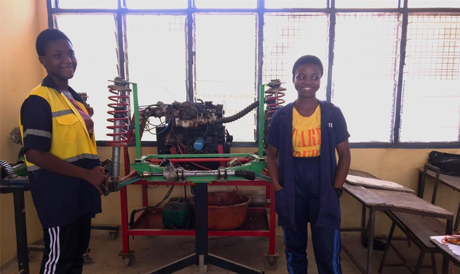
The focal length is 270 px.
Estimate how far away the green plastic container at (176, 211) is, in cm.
259.6
